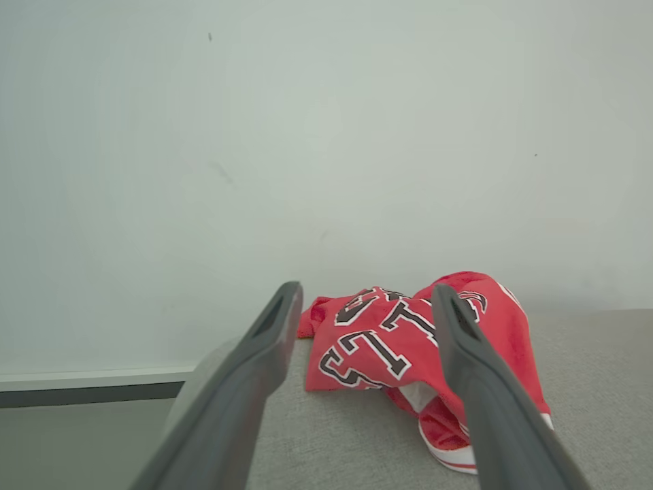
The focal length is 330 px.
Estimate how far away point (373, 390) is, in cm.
27.3
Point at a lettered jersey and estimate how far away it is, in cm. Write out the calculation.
Position in the image: (371, 348)
Endpoints: (408, 297), (439, 462)
Span in pixels = √((439 - 408)² + (462 - 297)²) = 168 px
True span ≈ 11.2 cm
Distance = focal length × true span / span in pixels = 330 × 11.2 / 168 = 22.0 cm
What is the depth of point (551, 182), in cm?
65.1
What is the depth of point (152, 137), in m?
0.420
